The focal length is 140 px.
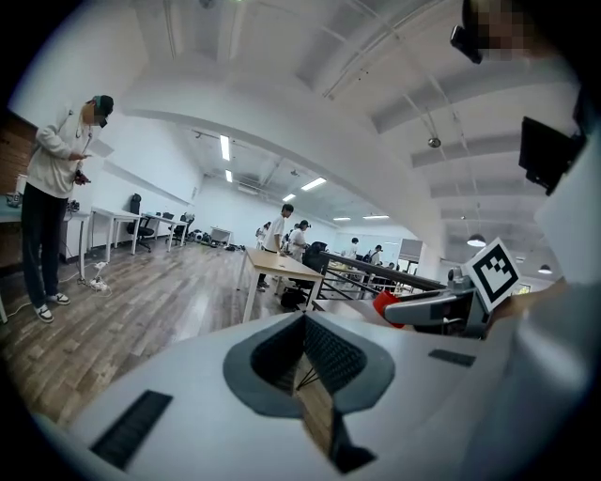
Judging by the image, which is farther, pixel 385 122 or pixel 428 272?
pixel 428 272

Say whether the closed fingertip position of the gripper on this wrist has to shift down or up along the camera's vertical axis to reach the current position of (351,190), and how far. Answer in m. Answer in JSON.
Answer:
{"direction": "up", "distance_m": 0.934}

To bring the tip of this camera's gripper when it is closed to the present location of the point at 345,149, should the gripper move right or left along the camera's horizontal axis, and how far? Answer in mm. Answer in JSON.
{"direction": "right", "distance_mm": 704}

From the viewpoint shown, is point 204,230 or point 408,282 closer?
point 408,282

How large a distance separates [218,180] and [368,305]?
644.6 centimetres

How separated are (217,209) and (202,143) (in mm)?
2591

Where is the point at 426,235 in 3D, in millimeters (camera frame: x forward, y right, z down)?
(3601, 4035, -195)

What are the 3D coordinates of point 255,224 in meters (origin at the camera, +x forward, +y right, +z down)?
(5.814, -1.851, -0.698)

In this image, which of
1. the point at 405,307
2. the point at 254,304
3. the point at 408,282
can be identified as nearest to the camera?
the point at 405,307

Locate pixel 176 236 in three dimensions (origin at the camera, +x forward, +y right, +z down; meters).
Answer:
(3.656, -3.923, -0.166)

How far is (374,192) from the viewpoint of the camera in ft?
7.512

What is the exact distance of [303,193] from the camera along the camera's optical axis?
538.9 cm

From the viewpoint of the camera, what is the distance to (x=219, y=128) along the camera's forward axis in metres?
1.305

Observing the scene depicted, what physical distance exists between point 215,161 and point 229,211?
2.092 m

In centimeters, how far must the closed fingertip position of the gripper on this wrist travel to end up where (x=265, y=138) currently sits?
191.9

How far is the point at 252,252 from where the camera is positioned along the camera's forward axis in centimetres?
187.7

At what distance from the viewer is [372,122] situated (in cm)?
209.9

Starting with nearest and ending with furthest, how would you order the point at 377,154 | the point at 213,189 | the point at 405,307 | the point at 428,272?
the point at 405,307
the point at 377,154
the point at 428,272
the point at 213,189

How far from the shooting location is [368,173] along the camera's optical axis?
2.190 meters

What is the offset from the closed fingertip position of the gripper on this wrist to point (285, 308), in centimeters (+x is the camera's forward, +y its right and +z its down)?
(195.9, -22.0, 99.1)

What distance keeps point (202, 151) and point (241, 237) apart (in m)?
3.584

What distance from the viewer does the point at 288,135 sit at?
1.569 m

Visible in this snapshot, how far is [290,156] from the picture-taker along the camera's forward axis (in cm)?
172.6

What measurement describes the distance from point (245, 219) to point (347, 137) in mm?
4851

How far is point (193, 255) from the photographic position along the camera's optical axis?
10.620ft

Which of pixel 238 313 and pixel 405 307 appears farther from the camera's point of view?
pixel 238 313

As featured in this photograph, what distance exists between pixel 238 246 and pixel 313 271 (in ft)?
15.754
